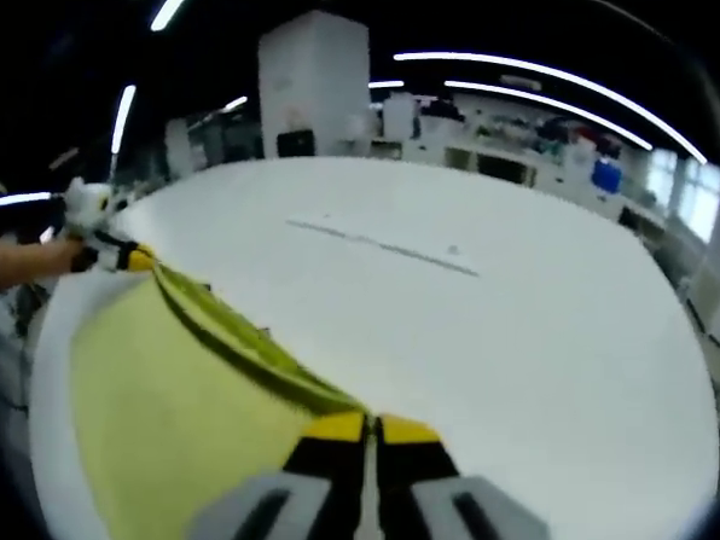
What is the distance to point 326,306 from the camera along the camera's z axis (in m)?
0.211

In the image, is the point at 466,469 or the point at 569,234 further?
the point at 569,234

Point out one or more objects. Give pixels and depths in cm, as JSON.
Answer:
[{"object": "white pillar", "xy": [313, 85], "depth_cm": 222.5}, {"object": "garment", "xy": [174, 405], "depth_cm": 11.4}, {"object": "template", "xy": [234, 405], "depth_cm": 12.0}]

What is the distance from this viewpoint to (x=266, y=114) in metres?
2.671

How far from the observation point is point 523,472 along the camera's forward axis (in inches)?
3.21

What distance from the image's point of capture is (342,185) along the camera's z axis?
1.794 ft

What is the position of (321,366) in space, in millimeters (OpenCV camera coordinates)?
(-26, 64, 160)

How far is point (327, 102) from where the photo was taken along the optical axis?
2.457 metres

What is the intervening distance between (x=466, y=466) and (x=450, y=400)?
4.4 cm

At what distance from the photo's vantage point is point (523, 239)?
0.309 m

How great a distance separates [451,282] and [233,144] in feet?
18.335

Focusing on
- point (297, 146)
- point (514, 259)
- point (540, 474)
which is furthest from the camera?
point (297, 146)

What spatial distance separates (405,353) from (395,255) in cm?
13.6

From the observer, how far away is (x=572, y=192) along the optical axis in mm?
1389

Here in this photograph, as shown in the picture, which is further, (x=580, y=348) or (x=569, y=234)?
(x=569, y=234)

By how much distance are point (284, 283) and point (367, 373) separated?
0.131 m

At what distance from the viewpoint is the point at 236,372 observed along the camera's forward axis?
0.452ft

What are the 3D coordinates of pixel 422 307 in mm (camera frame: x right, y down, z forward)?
(52, 31, 205)
